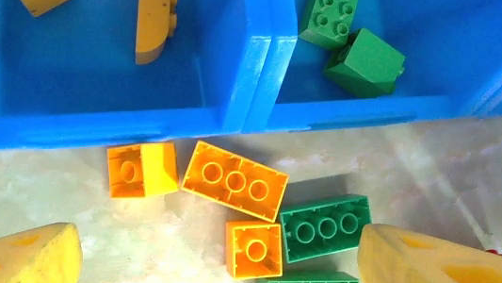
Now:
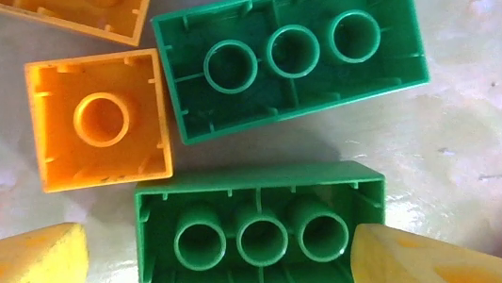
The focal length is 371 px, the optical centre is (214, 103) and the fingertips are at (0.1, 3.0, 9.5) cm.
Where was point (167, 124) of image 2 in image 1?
[281, 254]
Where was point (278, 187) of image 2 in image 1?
[315, 282]
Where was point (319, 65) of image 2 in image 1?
[336, 233]
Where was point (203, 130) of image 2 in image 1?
[294, 258]
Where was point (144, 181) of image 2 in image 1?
[270, 277]
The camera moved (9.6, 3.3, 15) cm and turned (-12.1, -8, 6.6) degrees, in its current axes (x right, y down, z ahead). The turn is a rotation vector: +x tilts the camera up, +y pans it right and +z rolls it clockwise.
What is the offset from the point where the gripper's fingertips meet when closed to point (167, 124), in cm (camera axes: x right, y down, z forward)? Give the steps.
Match in image 1: (281, 254)
Lens distortion: small
Without the rotation = (281, 254) rotated by (12.1, 8, -6.6) degrees = (343, 161)
Parallax in x = 343 - 167 = 176 px
Pixels from centre = 343 - 214 = 129 px
Depth = (focal length × move right - pixels from centre × move ahead) / parallax = (371 × 9.6 - 129 × 15) / 176 = (3561.6 - 1935) / 176 = 1626.6 / 176 = 9.2 cm
Right of the camera = (x - centre x) × depth / focal length = (167 - 214) × 9.2 / 371 = -1.2 cm
Down from the camera = (y - centre y) × depth / focal length = (124 - 103) × 9.2 / 371 = 0.5 cm
From the fingertips = (right, down, depth) - fingertips = (-1.2, 0.5, 9.2) - (0.1, 3.0, 9.5) = (-1.3, -2.5, -0.3) cm
Would closing now pinch that exact spot? no
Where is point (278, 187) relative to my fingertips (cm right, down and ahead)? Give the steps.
Match in image 1: (315, 282)
Lens distortion: small
Without the rotation = (315, 282) rotated by (12.1, 8, -6.6) degrees = (379, 185)
Parallax in x = 379 - 278 = 101 px
Pixels from centre = 379 - 214 = 165 px
Depth = (focal length × move right - pixels from centre × move ahead) / parallax = (371 × 9.6 - 165 × 15) / 101 = (3561.6 - 2475) / 101 = 1086.6 / 101 = 10.8 cm
Right of the camera = (x - centre x) × depth / focal length = (278 - 214) × 10.8 / 371 = 1.9 cm
Down from the camera = (y - centre y) × depth / focal length = (187 - 103) × 10.8 / 371 = 2.4 cm
From the fingertips = (right, down, depth) - fingertips = (1.9, 2.4, 10.8) - (0.1, 3.0, 9.5) = (1.8, -0.6, 1.3) cm
Would closing now pinch that exact spot? maybe
